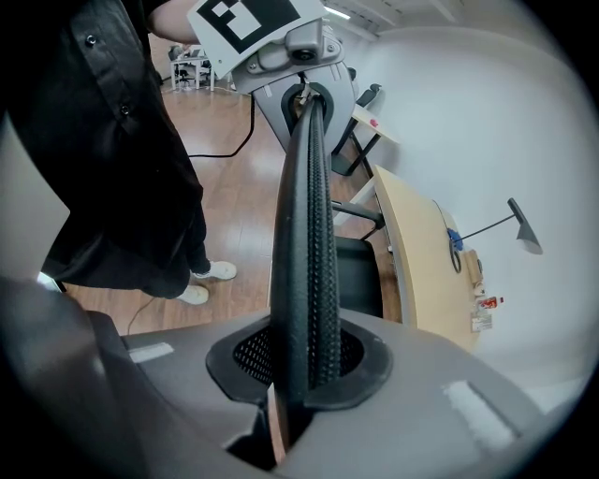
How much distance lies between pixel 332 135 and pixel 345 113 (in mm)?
25

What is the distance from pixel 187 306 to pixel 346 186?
199.9 centimetres

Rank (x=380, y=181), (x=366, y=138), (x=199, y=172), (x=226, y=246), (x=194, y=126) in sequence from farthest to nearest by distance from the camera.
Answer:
1. (x=366, y=138)
2. (x=194, y=126)
3. (x=199, y=172)
4. (x=226, y=246)
5. (x=380, y=181)

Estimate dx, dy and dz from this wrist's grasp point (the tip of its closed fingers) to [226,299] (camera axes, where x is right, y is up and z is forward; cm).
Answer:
(-49.7, -37.5, 70.2)

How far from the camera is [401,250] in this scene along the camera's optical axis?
0.432m

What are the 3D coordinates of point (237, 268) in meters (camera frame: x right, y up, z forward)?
(-0.458, -0.239, 0.914)

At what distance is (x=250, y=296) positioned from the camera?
0.870 metres

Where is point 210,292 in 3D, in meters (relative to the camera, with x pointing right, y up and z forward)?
(-0.612, -0.381, 0.793)

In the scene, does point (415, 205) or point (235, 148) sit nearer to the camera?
point (415, 205)

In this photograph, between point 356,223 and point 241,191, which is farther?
point 356,223

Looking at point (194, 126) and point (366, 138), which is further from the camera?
point (366, 138)

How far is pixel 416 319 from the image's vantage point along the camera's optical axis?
0.320 m

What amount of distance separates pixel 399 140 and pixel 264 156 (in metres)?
1.542

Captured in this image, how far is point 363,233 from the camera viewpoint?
1492mm

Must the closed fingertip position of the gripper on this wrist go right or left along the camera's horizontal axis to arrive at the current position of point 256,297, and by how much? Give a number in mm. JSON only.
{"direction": "left", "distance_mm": 304}

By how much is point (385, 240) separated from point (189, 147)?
252.8 centimetres

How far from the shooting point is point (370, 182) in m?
0.675

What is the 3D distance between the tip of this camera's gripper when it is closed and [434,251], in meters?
0.723

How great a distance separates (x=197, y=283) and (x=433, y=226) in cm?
146.7

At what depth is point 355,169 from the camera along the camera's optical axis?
2.005 metres

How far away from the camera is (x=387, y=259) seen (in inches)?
57.88

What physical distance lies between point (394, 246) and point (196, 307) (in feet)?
3.747

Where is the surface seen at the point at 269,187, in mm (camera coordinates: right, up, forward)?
(-320, 443, 1269)

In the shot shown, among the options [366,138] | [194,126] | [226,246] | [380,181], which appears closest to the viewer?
[380,181]

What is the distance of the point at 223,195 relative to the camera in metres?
1.089

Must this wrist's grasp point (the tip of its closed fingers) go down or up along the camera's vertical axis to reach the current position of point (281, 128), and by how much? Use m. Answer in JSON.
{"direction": "up", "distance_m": 0.161}

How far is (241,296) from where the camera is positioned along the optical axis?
0.851m
